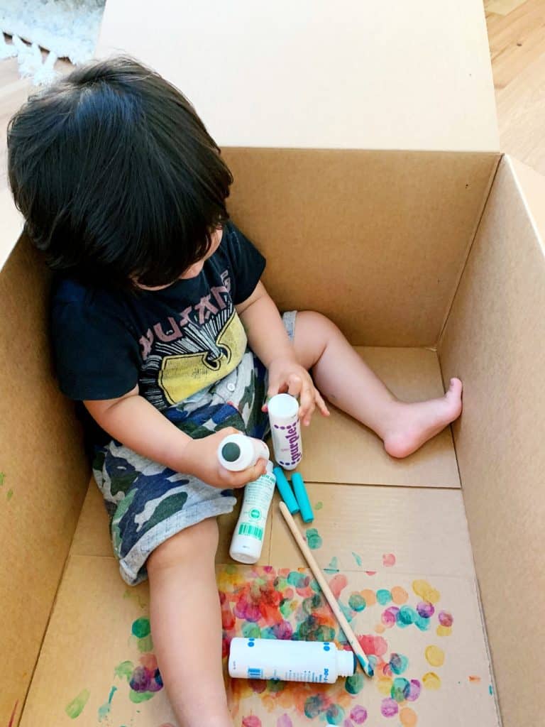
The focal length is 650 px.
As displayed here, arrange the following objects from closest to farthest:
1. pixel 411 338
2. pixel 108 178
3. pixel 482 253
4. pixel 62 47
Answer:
pixel 108 178
pixel 482 253
pixel 411 338
pixel 62 47

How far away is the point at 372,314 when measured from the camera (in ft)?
2.67

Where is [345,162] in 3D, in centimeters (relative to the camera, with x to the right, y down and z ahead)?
(7, -20, 64)

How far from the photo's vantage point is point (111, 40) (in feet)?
2.16

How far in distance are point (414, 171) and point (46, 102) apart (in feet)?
1.16

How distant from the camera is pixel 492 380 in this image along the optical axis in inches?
25.5

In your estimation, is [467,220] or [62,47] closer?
[467,220]

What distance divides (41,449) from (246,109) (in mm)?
386

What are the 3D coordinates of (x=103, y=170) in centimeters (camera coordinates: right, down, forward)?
(-12, -13, 45)

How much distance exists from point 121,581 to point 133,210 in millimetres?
405

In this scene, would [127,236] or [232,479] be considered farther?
[232,479]

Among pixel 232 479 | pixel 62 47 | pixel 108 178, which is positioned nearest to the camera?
pixel 108 178

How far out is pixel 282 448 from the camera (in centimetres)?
70

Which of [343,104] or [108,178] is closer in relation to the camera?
[108,178]

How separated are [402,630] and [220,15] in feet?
2.17

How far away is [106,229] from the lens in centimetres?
46

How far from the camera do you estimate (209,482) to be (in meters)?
0.61

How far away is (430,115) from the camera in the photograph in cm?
64

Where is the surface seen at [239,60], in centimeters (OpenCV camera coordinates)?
(-3, -31, 66)

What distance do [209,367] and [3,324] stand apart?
22 cm

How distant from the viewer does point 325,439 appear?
783 millimetres

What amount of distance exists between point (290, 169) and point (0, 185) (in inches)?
25.2

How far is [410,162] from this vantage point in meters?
0.64
